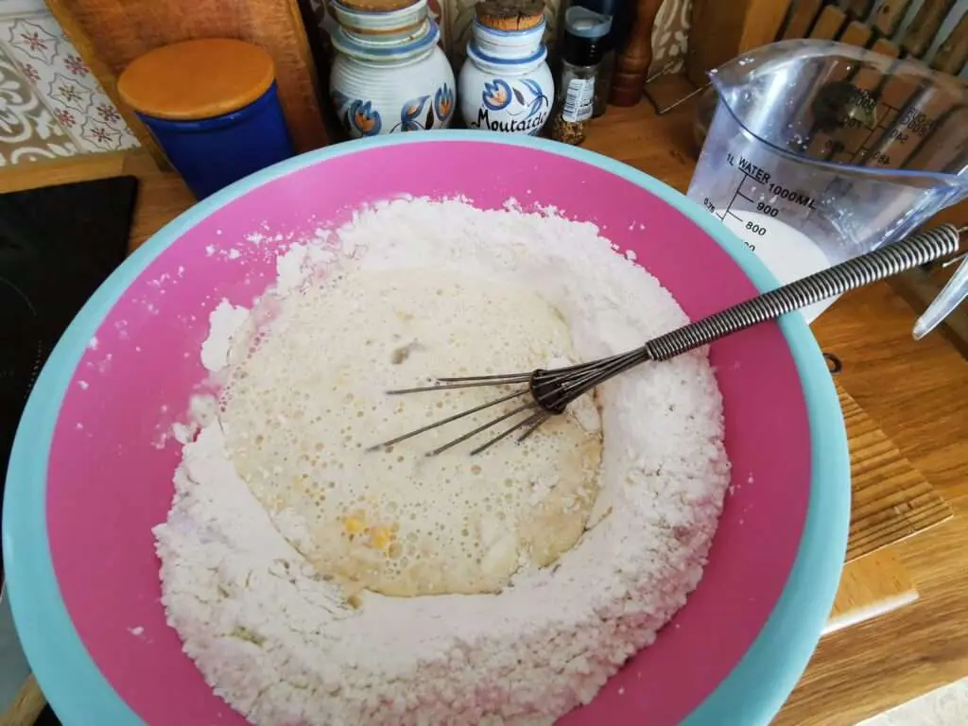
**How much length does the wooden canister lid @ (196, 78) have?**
approx. 10.6 centimeters

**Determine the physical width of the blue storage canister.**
approx. 9.8 centimeters

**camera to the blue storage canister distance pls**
approx. 45.9 centimeters

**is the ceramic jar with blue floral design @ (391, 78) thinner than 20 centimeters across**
yes

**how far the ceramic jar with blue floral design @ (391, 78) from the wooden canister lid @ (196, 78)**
approx. 13.6 centimeters

